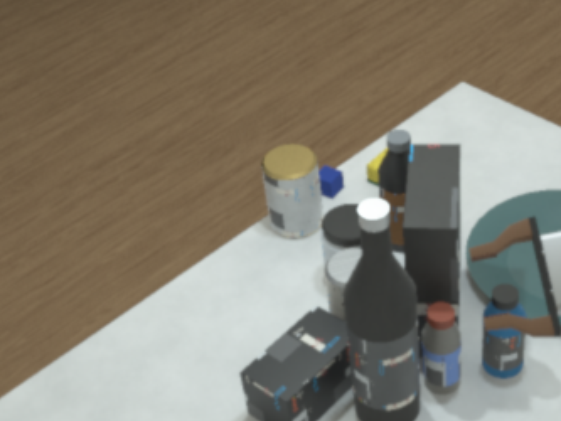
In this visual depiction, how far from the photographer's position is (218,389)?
1.290 metres

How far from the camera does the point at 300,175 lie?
1.407 m

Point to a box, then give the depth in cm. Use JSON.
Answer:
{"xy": [433, 228], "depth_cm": 115.2}

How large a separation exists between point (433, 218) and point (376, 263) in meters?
0.122

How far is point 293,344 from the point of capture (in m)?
1.231

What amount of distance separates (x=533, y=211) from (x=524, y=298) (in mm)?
162

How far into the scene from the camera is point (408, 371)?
1160mm

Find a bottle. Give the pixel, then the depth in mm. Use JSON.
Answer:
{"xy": [442, 351], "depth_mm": 1197}

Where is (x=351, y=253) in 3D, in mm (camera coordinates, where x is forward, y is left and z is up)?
(1264, -83, -50)

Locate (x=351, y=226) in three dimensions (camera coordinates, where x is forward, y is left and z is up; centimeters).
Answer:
(133.3, -8.7, -2.0)

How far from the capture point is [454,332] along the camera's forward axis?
119.3 cm

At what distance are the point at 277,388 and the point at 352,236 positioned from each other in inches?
9.06

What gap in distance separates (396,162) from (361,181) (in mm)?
210

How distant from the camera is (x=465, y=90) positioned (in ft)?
5.557

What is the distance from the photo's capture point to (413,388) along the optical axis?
1.186m

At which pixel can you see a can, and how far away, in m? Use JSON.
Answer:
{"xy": [292, 191], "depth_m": 1.418}

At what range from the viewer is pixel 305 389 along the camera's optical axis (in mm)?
1188
